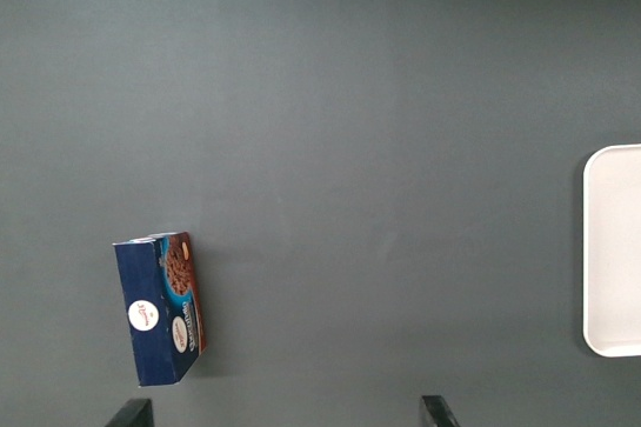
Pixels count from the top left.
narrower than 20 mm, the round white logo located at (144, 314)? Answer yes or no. no
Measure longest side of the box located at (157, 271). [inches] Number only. 6.2
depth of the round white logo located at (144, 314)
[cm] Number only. 47.3
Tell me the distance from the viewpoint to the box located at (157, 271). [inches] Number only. 18.5
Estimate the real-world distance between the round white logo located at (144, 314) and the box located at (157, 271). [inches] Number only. 1.9
